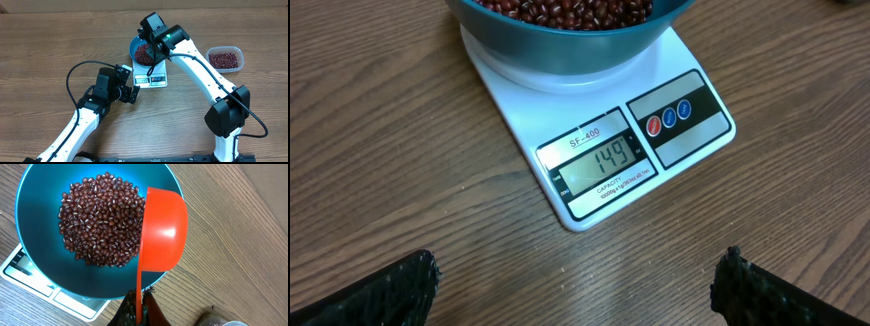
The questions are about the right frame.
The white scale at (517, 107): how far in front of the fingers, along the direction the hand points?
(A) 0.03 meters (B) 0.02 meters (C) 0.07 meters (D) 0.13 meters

D

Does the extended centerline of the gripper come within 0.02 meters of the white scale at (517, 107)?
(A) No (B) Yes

A

